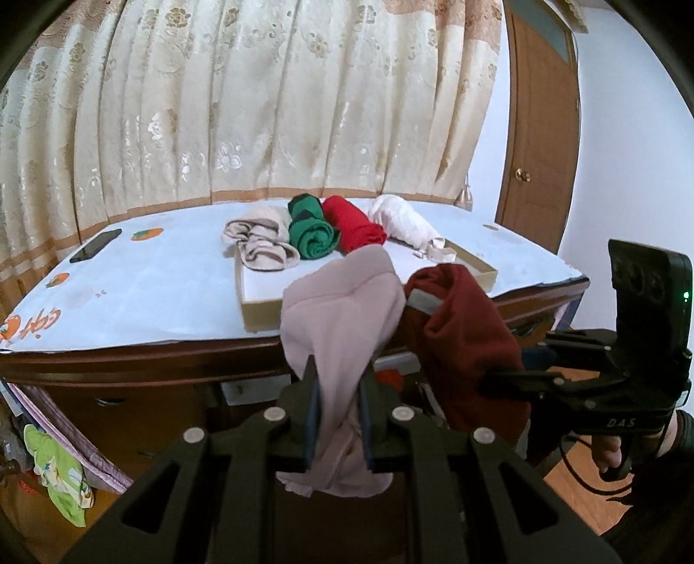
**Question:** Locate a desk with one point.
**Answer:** (143, 286)

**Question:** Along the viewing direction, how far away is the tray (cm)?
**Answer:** 21.3

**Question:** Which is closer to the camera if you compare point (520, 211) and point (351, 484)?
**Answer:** point (351, 484)

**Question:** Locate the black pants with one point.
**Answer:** not in the image

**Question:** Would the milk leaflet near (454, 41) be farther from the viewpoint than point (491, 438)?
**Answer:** can't see any milk leaflet

